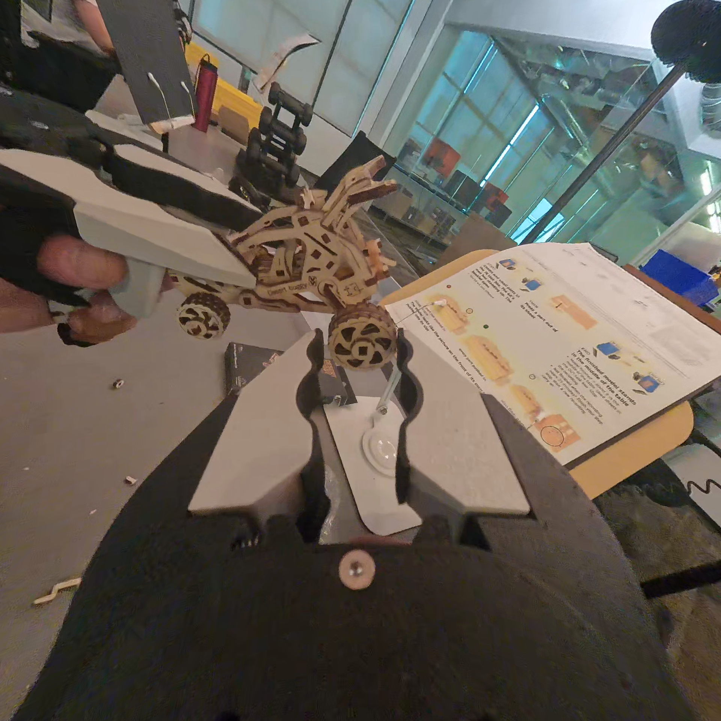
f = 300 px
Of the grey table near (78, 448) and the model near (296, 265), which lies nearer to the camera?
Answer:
model
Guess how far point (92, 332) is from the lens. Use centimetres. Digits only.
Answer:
18
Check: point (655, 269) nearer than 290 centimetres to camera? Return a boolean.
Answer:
True
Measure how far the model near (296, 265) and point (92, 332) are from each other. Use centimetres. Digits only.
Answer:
14
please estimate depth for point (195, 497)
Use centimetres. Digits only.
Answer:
6
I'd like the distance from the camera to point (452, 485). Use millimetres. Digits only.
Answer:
67
